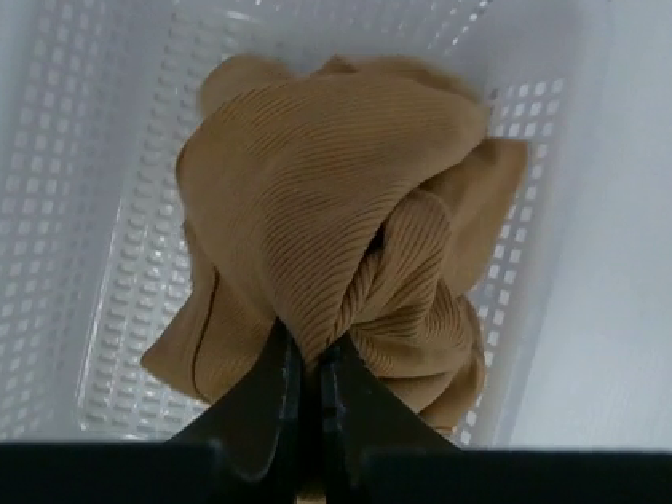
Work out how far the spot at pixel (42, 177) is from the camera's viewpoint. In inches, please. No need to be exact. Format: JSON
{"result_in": 12}
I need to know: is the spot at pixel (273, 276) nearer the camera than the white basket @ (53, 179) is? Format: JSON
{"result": true}
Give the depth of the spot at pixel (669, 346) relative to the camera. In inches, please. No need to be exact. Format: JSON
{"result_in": 16}
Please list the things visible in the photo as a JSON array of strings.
["brown ribbed fabric", "white perforated plastic basket", "black gripper", "pale surface"]
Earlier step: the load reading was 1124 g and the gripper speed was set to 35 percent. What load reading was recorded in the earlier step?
1124 g
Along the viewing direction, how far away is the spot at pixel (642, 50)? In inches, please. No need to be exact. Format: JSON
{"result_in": 15}
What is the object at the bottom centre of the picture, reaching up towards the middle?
It is a dark two-fingered gripper.
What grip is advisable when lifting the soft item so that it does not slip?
Pinch several folds firmly together.
